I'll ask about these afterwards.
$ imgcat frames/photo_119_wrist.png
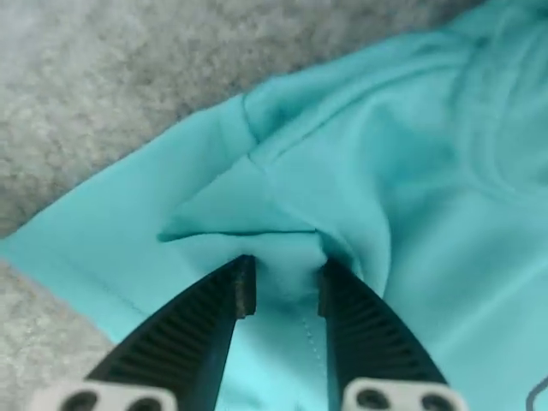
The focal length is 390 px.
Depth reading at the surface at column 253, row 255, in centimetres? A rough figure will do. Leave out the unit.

12

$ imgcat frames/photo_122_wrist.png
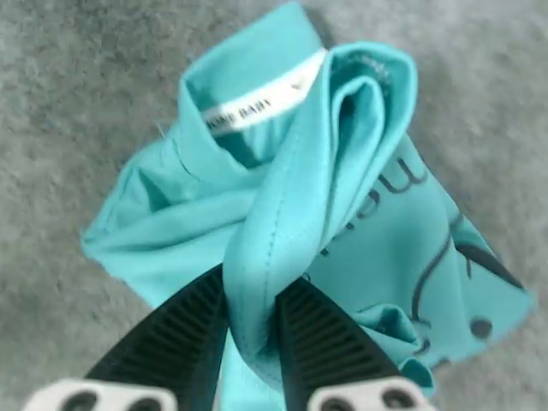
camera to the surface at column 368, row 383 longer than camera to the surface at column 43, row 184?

no

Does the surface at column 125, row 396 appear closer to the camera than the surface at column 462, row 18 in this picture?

yes

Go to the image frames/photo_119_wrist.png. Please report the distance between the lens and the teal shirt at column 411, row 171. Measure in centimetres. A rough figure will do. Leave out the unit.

10

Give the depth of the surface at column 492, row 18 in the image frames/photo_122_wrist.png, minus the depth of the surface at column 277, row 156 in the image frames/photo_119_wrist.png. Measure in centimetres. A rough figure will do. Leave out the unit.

6

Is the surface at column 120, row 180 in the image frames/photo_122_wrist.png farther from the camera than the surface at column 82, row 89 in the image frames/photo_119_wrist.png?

yes

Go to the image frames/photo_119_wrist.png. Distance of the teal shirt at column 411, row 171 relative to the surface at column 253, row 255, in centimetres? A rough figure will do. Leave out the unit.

5

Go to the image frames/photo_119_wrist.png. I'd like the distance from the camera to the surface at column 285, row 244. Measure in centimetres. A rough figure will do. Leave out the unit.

12

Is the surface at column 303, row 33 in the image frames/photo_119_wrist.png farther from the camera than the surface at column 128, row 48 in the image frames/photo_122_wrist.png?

no

